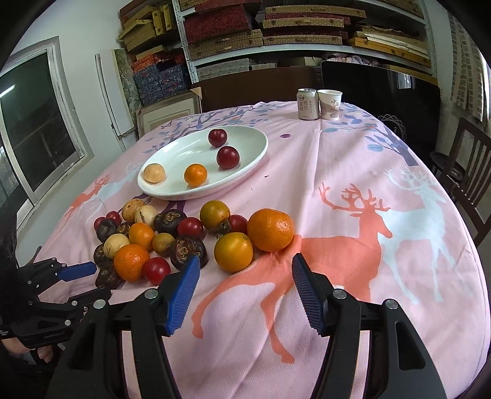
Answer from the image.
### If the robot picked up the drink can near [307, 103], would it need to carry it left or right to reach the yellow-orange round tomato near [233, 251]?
left

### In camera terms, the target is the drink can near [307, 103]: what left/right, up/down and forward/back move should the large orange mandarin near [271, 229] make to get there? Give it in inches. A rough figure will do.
right: 6, up: 12, forward: 11

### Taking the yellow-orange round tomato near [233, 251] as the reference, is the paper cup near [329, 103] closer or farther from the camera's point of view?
farther

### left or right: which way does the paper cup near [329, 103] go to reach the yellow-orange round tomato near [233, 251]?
left

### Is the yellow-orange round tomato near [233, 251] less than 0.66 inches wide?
Nope.

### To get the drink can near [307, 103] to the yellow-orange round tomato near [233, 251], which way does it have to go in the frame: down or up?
down

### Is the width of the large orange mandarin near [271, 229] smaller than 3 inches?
Yep.

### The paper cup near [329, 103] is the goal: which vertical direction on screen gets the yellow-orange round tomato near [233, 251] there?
up

